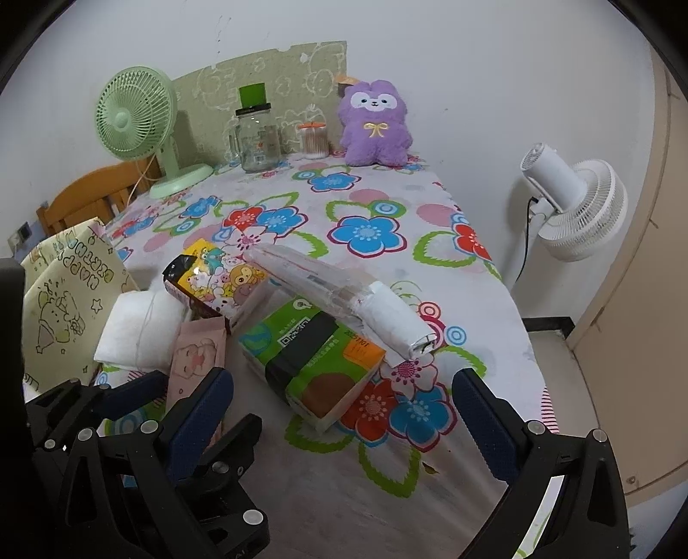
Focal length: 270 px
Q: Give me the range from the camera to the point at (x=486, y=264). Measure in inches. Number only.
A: 8.9
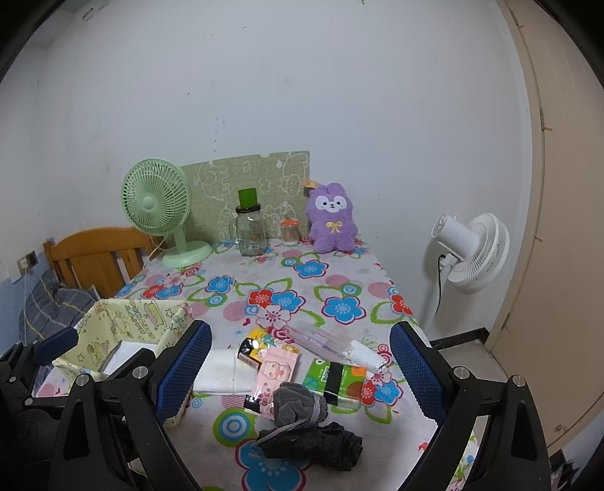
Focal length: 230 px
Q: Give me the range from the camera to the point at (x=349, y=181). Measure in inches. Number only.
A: 28.0
